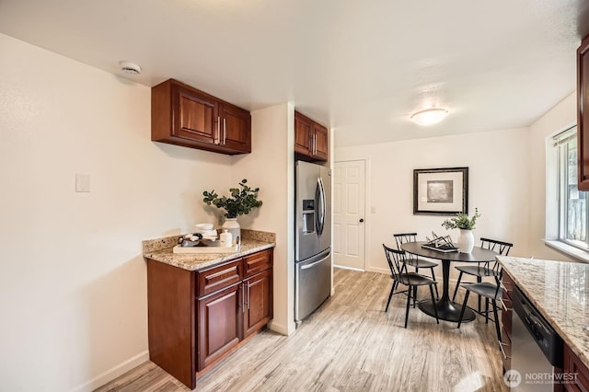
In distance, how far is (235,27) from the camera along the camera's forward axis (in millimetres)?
1301

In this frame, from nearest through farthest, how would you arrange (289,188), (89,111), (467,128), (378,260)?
(89,111)
(289,188)
(467,128)
(378,260)

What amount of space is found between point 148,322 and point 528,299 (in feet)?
8.48

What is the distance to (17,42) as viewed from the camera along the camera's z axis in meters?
1.43

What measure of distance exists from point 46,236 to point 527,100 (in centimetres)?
408

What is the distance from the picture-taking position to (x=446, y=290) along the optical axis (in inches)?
109

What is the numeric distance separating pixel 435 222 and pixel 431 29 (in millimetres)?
3183

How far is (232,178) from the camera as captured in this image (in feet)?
9.09

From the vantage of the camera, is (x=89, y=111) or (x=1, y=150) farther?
(x=89, y=111)

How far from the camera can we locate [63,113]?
1621mm

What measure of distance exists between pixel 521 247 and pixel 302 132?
132 inches

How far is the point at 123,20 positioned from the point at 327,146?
96.0 inches

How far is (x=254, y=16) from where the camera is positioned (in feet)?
4.00

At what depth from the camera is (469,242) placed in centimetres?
264

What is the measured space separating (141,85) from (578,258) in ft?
13.0

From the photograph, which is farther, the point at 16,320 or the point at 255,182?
the point at 255,182

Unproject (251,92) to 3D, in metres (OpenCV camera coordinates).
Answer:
(-0.38, -0.91, 2.14)

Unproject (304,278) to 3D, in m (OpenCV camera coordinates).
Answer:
(0.10, 0.88, 2.59)

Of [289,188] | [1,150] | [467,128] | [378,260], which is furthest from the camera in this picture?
[378,260]

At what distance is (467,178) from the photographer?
3607mm

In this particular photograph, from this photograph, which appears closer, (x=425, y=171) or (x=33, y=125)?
(x=33, y=125)

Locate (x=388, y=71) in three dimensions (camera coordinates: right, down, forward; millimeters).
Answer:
(690, -912, 1782)

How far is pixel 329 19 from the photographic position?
1249 millimetres
